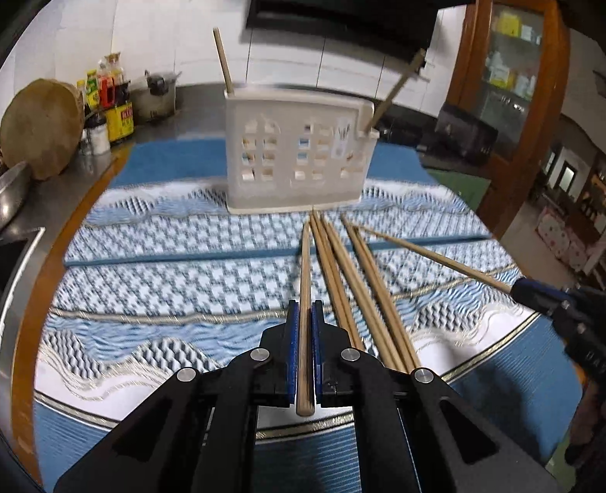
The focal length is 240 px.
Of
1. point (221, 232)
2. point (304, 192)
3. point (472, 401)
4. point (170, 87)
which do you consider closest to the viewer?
point (472, 401)

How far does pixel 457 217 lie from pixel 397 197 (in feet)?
0.414

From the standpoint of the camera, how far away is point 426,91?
1040mm

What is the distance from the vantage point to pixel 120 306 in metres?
0.168

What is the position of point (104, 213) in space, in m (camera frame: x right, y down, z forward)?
(-0.283, -0.047, 0.250)

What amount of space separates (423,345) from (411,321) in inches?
1.10

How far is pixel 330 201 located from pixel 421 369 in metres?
0.274

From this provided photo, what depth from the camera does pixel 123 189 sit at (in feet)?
0.979

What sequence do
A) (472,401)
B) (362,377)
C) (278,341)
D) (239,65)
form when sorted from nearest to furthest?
1. (362,377)
2. (278,341)
3. (472,401)
4. (239,65)

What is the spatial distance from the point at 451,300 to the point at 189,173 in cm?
41.7

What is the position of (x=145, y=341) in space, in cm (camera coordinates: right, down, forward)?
(-13.1, 7.8, 15.4)

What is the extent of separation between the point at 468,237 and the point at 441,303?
0.178 meters

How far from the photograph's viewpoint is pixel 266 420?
131 millimetres

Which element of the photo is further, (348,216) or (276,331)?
(348,216)

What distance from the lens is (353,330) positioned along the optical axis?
0.187m

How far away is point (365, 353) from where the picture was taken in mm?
79

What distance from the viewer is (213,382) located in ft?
0.223

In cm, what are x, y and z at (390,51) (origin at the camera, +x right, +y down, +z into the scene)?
(41.7, -93.7, 80.1)

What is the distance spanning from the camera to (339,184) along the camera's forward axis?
1.001ft

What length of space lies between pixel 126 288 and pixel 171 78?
0.843 metres

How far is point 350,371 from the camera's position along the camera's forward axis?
0.073m

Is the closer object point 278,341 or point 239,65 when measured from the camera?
point 278,341

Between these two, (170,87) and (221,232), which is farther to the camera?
(170,87)
